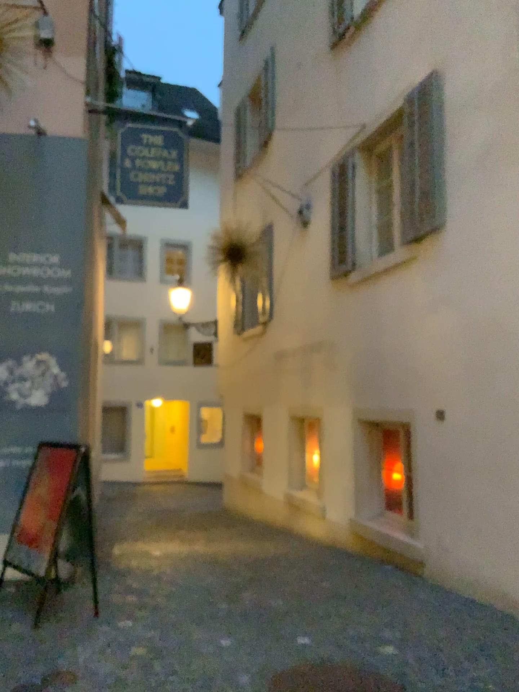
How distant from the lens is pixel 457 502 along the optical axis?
14.9ft

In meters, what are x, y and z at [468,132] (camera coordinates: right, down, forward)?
(1.65, -1.62, 4.60)

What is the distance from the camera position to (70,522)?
4070 millimetres

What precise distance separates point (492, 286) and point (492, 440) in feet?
3.64

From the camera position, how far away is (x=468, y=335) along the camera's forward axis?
14.7 feet

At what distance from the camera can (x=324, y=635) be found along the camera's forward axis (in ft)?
12.1

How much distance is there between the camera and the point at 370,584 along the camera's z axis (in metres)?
4.78

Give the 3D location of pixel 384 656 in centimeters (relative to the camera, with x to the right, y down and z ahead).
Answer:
(72, 183, 335)

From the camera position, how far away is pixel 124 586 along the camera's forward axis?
447cm

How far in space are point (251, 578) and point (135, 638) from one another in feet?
5.06

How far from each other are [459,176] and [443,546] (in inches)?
118

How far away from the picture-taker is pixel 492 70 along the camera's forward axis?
4.28m

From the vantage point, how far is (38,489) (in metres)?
3.95

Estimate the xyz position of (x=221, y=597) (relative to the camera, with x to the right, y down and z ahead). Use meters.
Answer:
(-0.27, 1.93, 4.36)

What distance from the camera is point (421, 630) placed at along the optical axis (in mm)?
3713
